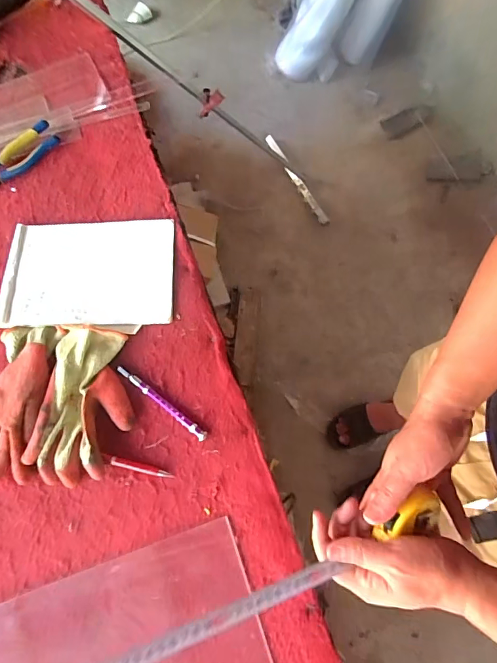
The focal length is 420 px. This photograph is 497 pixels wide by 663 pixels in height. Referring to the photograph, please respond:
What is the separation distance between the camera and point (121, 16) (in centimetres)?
205.4

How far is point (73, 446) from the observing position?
589 millimetres

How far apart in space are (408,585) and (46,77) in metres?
0.96

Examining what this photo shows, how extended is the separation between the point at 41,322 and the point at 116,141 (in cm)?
34.9

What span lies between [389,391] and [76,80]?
1.24 m

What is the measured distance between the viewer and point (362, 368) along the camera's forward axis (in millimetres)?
1470

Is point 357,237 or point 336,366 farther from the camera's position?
point 357,237

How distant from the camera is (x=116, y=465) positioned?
595 millimetres

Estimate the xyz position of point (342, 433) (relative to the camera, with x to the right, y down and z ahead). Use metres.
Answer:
(0.311, 0.337, 1.366)

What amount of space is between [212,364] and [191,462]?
142 mm

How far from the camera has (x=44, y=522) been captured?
1.930 feet

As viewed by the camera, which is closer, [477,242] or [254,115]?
[477,242]

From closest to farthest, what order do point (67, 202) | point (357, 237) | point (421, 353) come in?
point (67, 202)
point (421, 353)
point (357, 237)

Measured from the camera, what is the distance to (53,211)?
706 millimetres

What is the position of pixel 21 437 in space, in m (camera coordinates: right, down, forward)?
(-0.311, 0.146, 0.584)

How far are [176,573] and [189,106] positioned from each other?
1709 millimetres

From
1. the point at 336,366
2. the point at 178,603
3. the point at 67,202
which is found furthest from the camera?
the point at 336,366

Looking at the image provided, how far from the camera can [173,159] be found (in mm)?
1724

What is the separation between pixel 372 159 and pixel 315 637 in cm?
170.1

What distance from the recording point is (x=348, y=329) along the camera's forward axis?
1.52 metres

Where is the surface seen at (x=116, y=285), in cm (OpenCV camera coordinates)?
(-20.9, -7.3, 66.8)

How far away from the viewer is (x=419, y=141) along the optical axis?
5.750 ft

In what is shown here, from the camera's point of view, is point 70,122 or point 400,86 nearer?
point 70,122
